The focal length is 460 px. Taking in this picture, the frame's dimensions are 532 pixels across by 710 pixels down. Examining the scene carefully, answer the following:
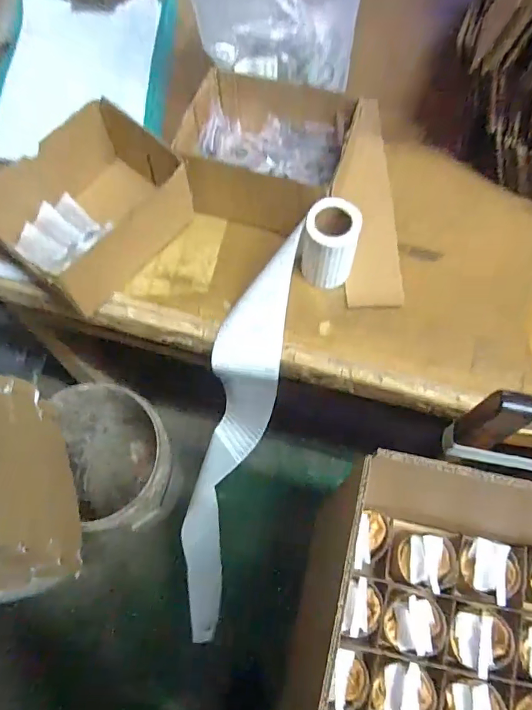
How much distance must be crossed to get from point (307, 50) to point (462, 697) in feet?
2.902

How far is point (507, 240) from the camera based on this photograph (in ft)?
2.089

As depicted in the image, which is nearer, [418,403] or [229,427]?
[418,403]

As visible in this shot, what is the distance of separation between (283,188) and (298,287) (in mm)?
115

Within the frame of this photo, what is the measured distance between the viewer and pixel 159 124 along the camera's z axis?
0.698 meters

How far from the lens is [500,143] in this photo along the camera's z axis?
2.091 ft

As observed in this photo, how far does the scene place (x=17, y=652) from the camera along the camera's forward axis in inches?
43.54

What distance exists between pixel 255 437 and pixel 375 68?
2.004 feet

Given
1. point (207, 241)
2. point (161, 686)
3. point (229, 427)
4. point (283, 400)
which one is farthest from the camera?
point (161, 686)

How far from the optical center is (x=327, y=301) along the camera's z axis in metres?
0.594

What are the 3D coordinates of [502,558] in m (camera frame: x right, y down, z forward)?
(0.354, 0.309, 0.670)

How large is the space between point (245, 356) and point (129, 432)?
866mm

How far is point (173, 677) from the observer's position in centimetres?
110.7

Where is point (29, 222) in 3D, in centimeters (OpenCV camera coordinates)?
(-30.1, -16.2, 60.6)

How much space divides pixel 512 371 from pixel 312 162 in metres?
0.365

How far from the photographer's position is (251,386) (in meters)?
0.788

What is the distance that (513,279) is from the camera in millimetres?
612

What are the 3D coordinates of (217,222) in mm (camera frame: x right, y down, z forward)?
(-67, -169, 642)

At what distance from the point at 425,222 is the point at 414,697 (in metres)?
0.653

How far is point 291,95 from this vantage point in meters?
0.656

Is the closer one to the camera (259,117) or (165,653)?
(259,117)

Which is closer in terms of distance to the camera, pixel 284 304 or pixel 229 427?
pixel 284 304

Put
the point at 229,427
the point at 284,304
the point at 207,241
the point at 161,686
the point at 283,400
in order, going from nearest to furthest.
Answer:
the point at 284,304 < the point at 207,241 < the point at 283,400 < the point at 229,427 < the point at 161,686
